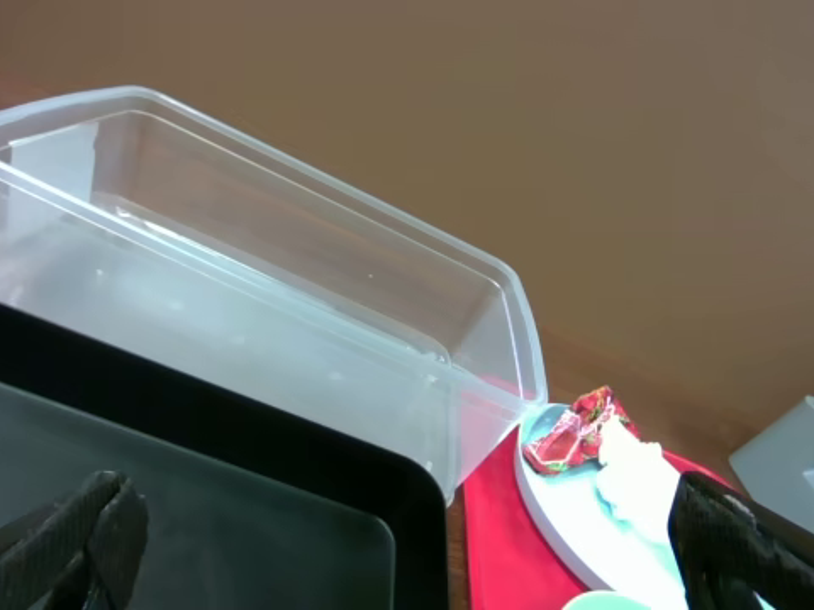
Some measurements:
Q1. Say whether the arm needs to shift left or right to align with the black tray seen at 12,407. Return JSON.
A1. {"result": "left"}

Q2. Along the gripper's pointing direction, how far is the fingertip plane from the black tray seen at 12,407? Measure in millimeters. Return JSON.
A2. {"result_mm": 141}

